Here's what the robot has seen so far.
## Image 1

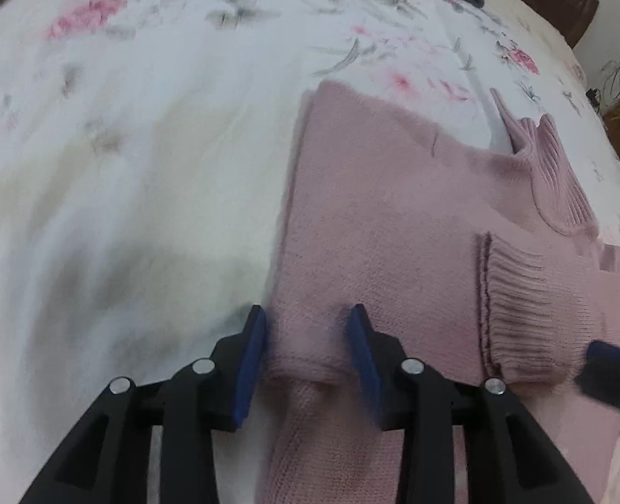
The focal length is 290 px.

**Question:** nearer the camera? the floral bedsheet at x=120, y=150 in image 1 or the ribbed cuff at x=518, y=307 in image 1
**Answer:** floral bedsheet

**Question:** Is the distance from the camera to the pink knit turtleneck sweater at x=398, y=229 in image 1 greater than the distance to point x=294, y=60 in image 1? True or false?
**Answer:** False

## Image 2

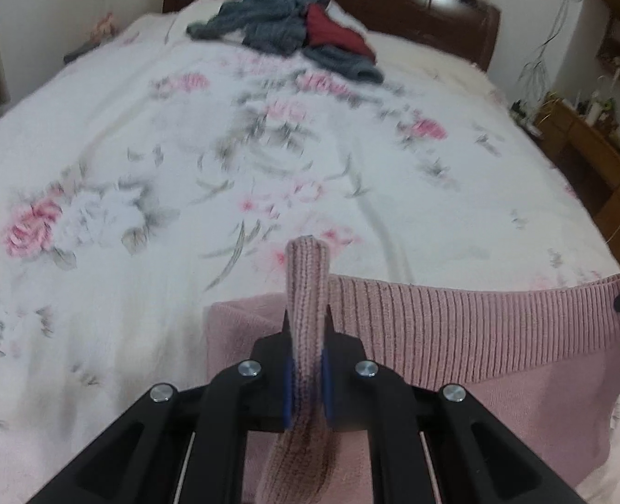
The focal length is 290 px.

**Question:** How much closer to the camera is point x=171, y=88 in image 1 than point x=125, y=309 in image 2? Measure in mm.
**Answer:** 75

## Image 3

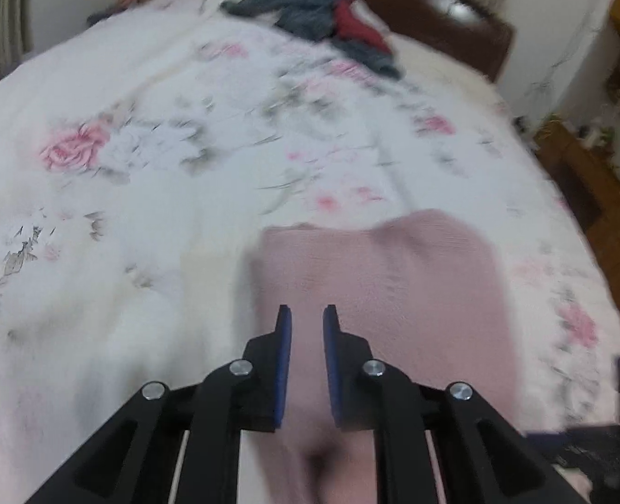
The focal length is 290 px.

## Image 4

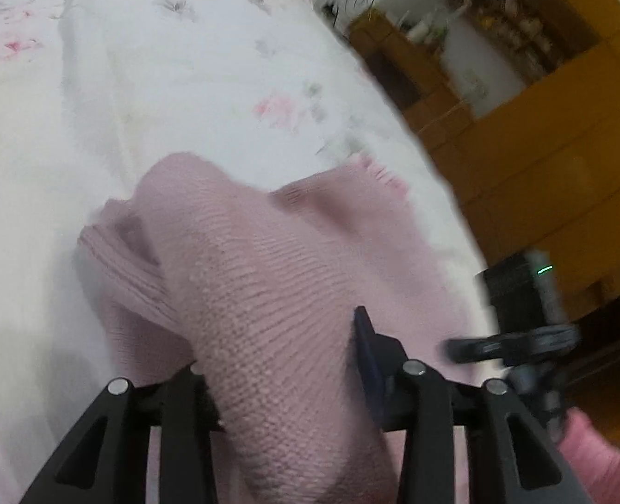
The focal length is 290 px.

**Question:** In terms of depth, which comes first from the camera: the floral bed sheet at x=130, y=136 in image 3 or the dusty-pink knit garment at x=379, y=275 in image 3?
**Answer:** dusty-pink knit garment

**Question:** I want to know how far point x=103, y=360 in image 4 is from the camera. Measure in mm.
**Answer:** 99

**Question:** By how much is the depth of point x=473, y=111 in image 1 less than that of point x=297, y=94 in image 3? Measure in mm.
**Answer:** 242

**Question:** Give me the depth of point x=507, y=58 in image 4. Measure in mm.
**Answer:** 1418

